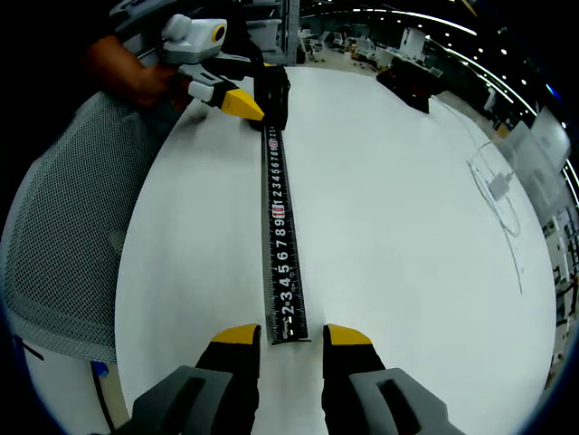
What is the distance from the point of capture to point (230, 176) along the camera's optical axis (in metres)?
0.19

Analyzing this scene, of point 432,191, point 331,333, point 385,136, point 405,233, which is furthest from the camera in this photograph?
point 385,136

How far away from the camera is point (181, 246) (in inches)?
6.02

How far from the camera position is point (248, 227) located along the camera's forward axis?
0.16 m

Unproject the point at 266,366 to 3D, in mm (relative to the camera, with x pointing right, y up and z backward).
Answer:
(-19, -100, -112)

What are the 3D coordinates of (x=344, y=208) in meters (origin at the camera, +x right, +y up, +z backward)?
(0.049, 0.018, -0.173)

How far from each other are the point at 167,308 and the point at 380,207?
0.712 ft

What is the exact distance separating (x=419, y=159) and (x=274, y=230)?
0.23 metres

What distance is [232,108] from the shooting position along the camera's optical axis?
190 millimetres

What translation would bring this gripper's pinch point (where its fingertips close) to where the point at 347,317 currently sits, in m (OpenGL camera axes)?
(0.038, -0.005, -0.005)

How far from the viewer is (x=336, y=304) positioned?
0.443 ft

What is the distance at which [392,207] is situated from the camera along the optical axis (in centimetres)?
17.5

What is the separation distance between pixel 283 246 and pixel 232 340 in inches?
3.10

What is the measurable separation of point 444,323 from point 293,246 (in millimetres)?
164

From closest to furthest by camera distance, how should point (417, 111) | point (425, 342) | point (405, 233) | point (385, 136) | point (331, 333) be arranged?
point (331, 333) → point (425, 342) → point (405, 233) → point (385, 136) → point (417, 111)

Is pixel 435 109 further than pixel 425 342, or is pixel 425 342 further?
pixel 435 109

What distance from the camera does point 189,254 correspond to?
0.493ft

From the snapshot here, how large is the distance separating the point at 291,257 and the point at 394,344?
0.369 feet

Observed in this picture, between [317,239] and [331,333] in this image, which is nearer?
[331,333]

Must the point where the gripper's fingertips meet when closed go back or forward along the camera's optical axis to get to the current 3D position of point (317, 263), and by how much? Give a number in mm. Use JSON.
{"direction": "forward", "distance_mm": 24}

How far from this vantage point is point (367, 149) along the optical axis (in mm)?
215

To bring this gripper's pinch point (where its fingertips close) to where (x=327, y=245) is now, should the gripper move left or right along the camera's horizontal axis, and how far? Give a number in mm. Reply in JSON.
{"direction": "right", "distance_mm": 25}

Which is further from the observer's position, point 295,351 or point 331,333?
point 295,351

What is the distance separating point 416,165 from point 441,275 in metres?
0.15

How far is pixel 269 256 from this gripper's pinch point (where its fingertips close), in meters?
0.05

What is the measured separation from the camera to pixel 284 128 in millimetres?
236

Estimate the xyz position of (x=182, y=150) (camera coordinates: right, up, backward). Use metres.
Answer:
(-0.151, 0.107, -0.217)
